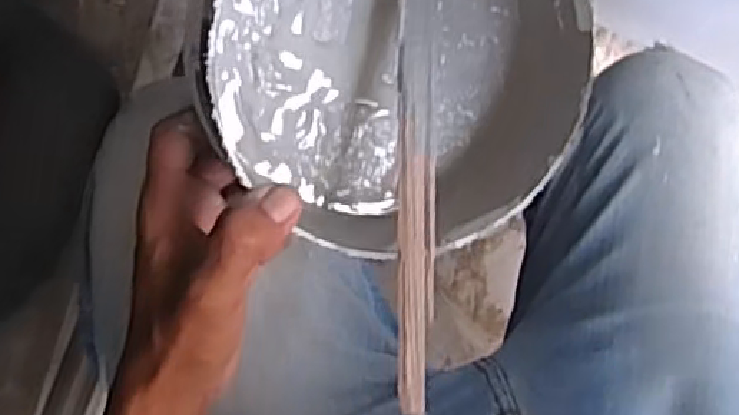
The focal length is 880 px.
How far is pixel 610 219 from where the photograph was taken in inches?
21.32

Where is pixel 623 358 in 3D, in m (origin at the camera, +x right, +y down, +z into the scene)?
(0.150, 0.088, 0.518)

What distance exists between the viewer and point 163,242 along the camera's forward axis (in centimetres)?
37.4

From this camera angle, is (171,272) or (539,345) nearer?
(171,272)

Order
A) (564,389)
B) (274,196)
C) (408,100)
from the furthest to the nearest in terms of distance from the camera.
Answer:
(564,389) > (408,100) > (274,196)

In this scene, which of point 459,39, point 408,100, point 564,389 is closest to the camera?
point 408,100

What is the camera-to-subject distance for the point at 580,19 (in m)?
0.40

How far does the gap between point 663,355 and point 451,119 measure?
19.8 centimetres

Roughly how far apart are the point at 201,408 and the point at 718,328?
12.13 inches

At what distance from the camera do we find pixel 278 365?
460 mm

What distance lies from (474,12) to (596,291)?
19.5 centimetres

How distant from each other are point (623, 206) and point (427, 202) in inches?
8.18

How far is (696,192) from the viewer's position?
0.53 m

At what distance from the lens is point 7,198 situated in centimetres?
45.8

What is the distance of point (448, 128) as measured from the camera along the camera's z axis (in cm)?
45.0

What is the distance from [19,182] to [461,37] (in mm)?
238

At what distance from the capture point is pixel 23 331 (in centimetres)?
78.1

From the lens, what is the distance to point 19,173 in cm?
45.3

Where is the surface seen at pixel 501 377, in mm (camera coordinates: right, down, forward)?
(77, 97, 513)

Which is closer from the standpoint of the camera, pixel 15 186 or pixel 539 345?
pixel 15 186

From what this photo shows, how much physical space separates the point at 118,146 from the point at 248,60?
105 mm

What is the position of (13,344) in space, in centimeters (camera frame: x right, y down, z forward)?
(-30.5, 11.6, 78.0)
